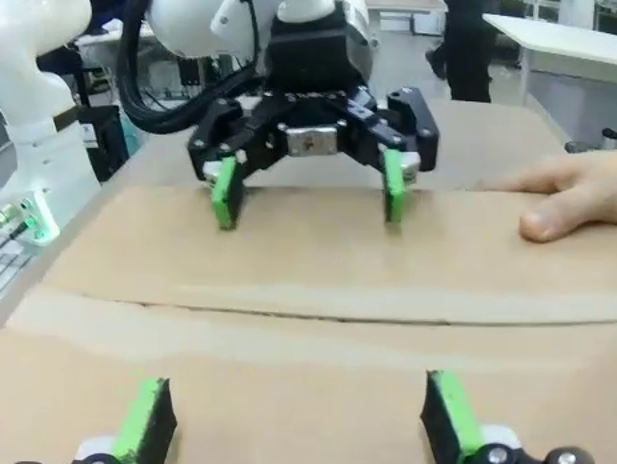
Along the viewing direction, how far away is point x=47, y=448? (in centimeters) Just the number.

13.1

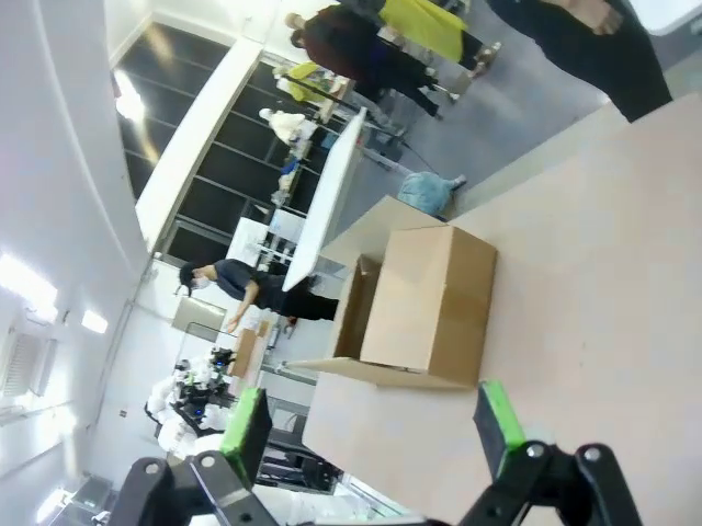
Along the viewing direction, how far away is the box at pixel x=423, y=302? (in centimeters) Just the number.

59.9

